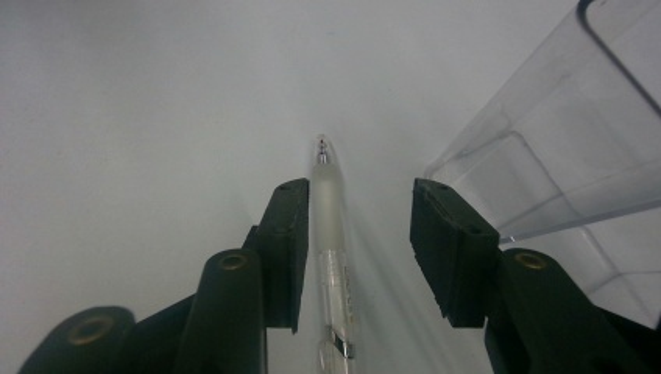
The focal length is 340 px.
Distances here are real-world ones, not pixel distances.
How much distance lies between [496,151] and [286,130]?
0.10 m

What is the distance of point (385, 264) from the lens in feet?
0.49

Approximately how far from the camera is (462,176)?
0.16m

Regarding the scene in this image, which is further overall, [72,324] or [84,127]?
[84,127]

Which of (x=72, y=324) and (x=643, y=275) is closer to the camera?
(x=72, y=324)

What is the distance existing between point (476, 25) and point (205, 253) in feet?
0.62

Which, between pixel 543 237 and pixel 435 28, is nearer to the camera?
pixel 543 237

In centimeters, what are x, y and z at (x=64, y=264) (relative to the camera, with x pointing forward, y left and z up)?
(14.5, 11.4, -3.3)

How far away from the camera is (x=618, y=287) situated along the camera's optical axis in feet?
0.50

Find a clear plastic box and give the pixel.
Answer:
(562, 148)

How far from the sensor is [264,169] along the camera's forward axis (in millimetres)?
161

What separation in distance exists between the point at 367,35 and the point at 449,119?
0.213ft

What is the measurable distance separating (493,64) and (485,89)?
0.67 inches

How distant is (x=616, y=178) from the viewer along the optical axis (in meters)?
0.07

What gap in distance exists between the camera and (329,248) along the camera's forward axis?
15.1 centimetres

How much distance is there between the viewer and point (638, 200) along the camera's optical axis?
7.0cm

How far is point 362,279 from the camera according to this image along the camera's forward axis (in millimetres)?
148

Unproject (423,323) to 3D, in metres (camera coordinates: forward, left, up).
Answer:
(0.144, -0.040, -0.058)
